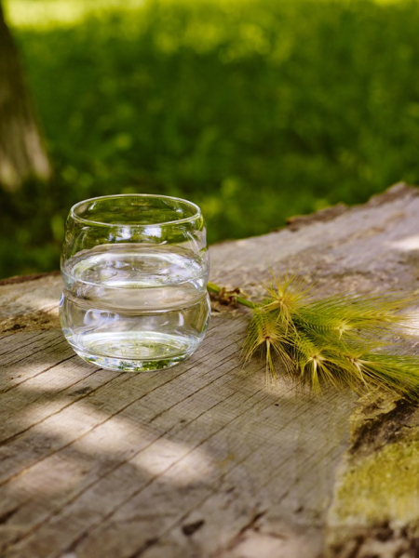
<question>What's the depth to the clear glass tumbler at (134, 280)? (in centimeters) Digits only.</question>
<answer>59.6</answer>
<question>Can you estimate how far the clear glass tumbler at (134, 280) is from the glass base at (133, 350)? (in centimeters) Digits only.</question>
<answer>4.1</answer>
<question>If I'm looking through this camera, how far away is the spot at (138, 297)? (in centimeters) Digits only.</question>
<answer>58.0</answer>
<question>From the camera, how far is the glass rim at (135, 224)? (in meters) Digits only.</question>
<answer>0.610</answer>
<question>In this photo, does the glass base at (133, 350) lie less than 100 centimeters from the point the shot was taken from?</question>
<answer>yes</answer>
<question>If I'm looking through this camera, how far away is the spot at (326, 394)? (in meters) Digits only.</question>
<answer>0.568</answer>
